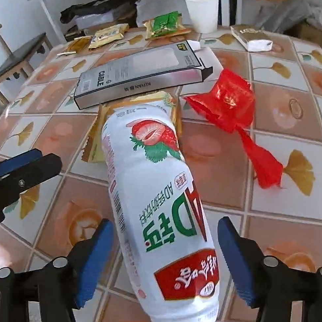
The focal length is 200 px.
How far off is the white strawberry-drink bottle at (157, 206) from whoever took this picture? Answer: 0.114 m
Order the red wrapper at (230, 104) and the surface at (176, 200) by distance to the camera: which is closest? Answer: the surface at (176, 200)
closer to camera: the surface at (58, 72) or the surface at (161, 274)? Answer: the surface at (161, 274)
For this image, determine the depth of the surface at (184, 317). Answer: 0.087 m
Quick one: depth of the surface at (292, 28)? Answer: 0.899 m
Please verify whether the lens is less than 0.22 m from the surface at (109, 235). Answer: yep
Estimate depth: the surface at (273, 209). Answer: 0.156 m
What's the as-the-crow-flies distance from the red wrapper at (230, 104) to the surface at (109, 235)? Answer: 0.187 m
